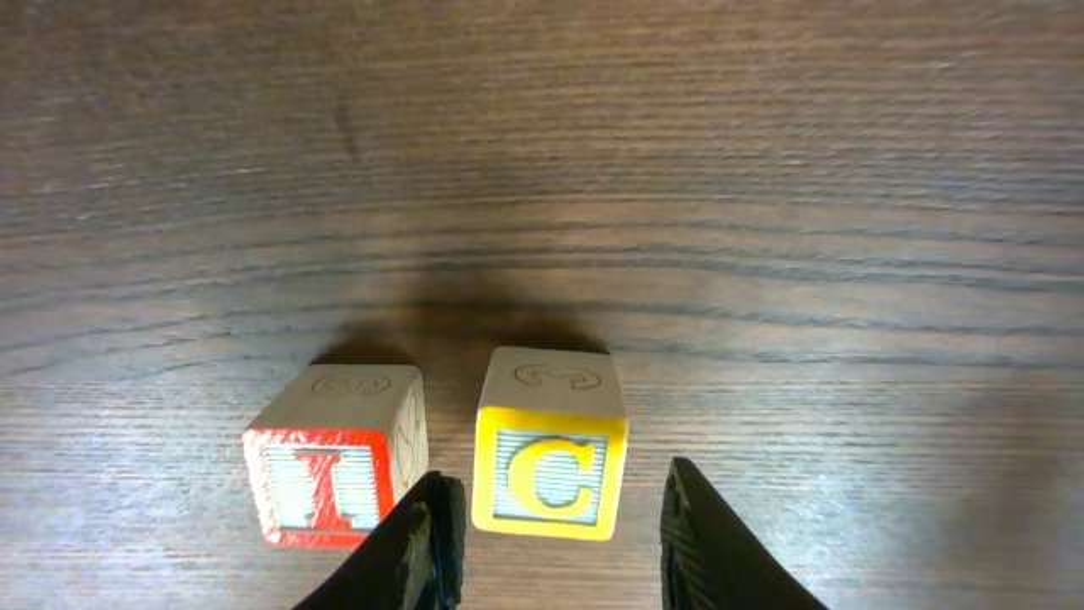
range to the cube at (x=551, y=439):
4 in
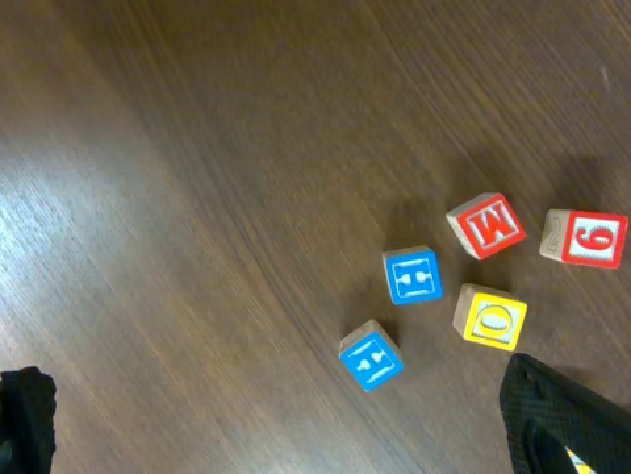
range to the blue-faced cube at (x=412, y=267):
10 in
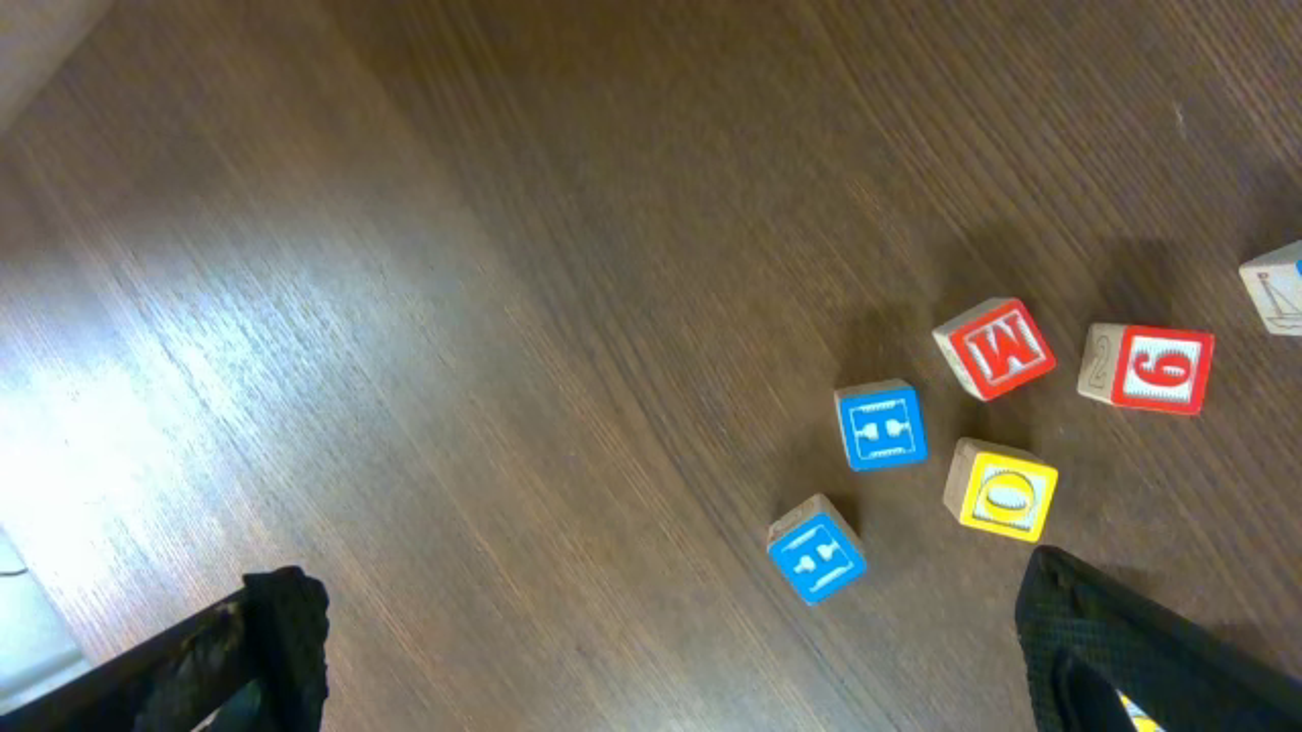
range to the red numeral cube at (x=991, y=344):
10 in
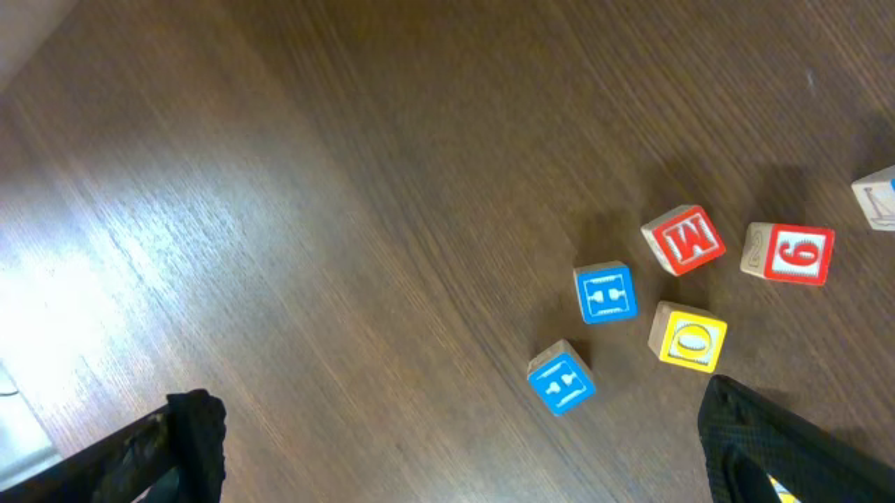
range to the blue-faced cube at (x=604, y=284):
10 in
